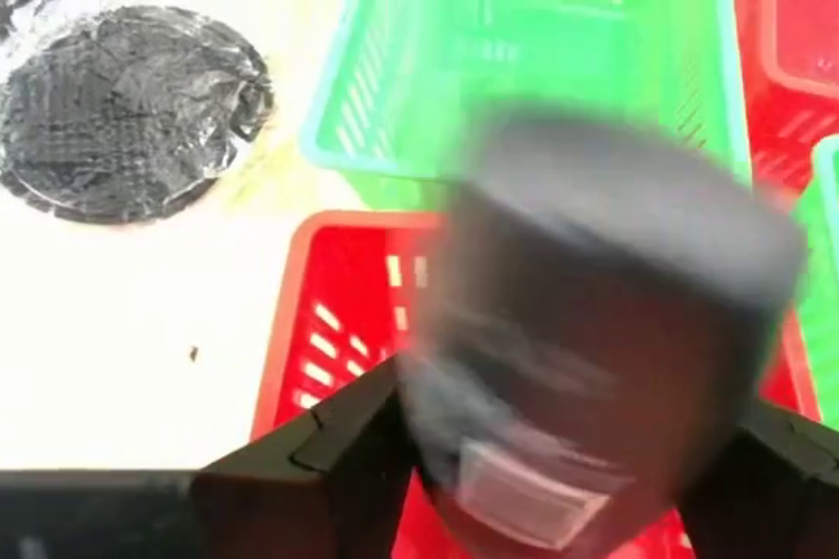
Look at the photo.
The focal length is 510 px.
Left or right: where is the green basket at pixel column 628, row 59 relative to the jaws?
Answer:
right
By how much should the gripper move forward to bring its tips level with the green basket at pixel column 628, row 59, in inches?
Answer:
5.4 in
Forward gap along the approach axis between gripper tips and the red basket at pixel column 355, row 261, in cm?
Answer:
2.1 cm
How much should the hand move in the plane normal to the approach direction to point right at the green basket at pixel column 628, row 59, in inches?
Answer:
right 2.0 in, up 2.7 in
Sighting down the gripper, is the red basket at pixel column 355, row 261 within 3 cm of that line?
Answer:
nope
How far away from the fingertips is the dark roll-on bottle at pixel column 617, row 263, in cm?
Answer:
6.3 cm
